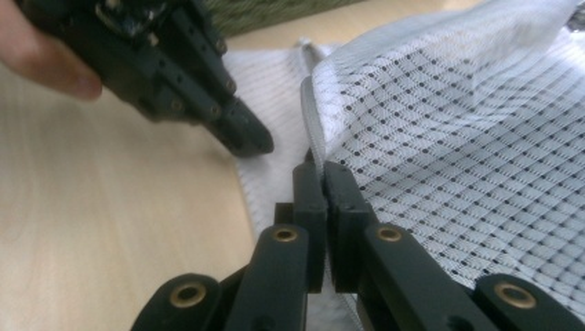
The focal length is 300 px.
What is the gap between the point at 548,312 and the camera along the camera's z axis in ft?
0.17

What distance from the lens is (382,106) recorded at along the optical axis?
18.0cm

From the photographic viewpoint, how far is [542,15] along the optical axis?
0.689 ft

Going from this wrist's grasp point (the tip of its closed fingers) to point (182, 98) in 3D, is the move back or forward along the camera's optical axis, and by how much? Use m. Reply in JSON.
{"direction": "forward", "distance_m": 0.034}

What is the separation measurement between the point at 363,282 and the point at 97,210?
6.50 inches

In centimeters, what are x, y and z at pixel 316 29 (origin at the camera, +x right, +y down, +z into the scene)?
(2.3, -12.9, 28.4)

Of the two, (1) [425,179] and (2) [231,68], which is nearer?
(1) [425,179]

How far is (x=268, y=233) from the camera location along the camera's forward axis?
0.07m

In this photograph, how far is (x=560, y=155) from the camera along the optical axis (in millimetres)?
206

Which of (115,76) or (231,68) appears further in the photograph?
(231,68)

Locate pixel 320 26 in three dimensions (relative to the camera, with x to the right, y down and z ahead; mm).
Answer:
(28, -133, 287)

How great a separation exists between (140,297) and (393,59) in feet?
0.62

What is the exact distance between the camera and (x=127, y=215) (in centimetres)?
17.4

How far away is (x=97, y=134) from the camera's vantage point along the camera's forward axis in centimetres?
20.0

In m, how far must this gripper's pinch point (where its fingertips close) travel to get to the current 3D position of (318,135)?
0.02

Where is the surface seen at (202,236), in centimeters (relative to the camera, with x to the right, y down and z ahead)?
(-5.1, 4.1, 17.2)

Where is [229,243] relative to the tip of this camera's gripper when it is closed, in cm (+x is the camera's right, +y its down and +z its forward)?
(-4.4, 3.8, 5.8)

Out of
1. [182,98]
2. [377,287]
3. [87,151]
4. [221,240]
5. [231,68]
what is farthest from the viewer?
[231,68]

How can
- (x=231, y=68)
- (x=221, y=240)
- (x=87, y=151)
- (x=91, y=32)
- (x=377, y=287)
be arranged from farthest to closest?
1. (x=231, y=68)
2. (x=87, y=151)
3. (x=221, y=240)
4. (x=91, y=32)
5. (x=377, y=287)

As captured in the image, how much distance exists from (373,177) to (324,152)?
77 mm

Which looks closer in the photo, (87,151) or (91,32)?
(91,32)

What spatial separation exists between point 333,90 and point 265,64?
0.374 ft

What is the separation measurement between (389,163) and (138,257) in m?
0.16

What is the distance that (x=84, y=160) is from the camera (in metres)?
0.19

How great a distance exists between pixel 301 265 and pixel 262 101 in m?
0.18

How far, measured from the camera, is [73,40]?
4.56 inches

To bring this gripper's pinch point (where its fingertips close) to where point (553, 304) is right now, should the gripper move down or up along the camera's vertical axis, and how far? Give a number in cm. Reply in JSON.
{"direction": "down", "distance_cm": 1.8}
